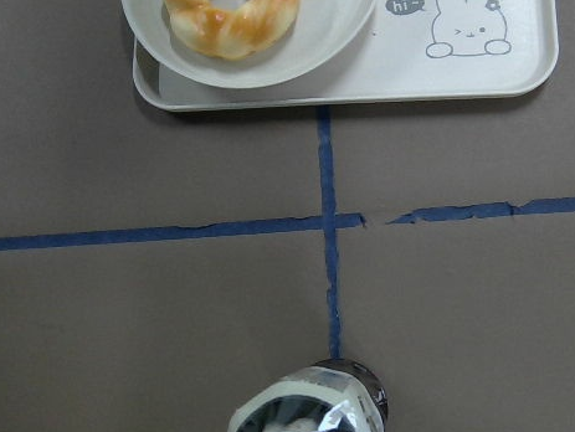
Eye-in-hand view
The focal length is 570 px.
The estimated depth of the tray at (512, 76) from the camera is 402 mm.
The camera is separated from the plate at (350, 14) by 425 mm.
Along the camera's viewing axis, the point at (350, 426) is 212 mm out.
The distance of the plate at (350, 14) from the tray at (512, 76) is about 125 mm.
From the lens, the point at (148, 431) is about 400 mm away.
